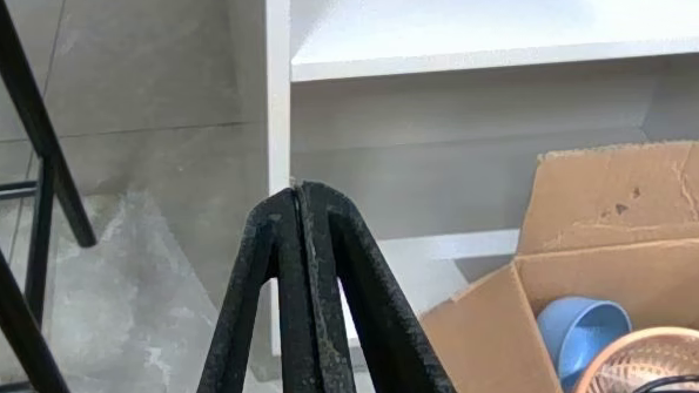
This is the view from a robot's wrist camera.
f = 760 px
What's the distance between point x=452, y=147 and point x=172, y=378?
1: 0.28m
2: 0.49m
2
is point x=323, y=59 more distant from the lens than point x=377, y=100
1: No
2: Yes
1
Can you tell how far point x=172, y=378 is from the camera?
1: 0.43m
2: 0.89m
2
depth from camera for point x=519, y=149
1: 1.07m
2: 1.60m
1
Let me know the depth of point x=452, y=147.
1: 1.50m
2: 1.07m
2
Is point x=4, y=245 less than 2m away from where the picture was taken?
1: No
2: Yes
2
